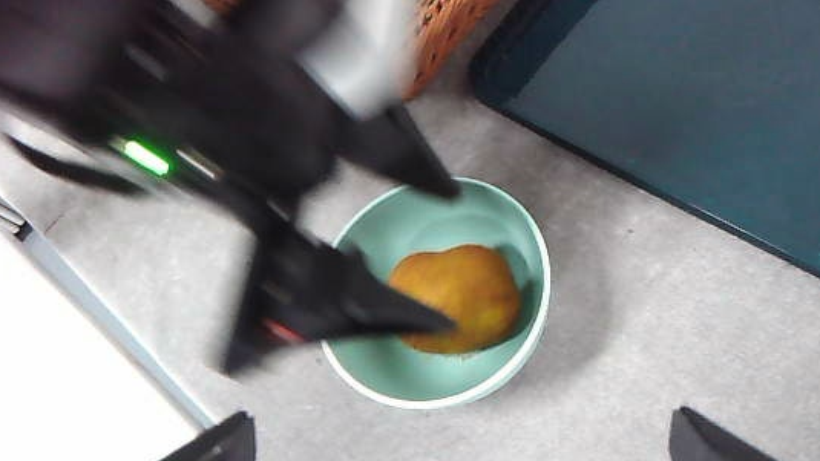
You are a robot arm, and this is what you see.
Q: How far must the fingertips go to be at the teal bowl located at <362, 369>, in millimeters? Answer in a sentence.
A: The distance from the fingertips to the teal bowl located at <362, 369> is 226 mm.
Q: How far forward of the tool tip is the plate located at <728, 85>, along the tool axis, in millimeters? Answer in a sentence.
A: In the pointing direction, the distance still to close between the jaws and the plate located at <728, 85> is 298 mm.
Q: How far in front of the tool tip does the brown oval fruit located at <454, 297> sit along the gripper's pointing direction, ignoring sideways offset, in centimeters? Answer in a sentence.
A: Moving straight along its axis, the tool tip reaches the level of the brown oval fruit located at <454, 297> after 20.2 cm.
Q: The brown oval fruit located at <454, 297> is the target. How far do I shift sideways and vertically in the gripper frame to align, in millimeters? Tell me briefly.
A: You'd move 5 mm left and 63 mm down.
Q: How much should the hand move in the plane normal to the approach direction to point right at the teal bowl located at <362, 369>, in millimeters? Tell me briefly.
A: Move 50 mm left and 100 mm down.
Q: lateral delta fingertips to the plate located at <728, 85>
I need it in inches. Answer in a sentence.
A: Seen from the wrist camera, the plate located at <728, 85> is offset from the fingertips by 5.9 in right.
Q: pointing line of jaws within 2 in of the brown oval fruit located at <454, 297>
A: no
